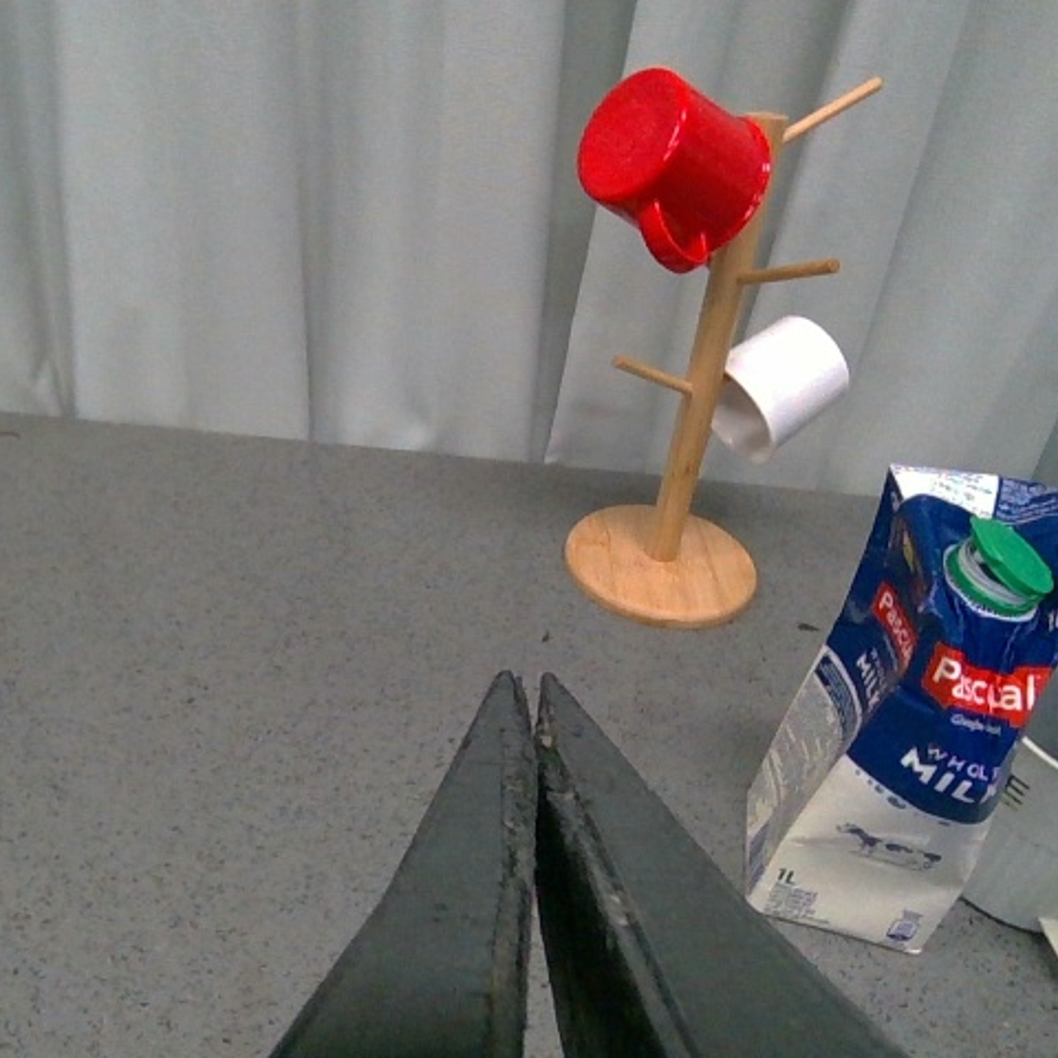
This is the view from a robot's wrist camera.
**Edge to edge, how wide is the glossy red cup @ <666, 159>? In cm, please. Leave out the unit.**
6.4

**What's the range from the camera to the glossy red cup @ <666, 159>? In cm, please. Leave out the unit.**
39.6

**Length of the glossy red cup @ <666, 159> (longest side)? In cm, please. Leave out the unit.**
9.1

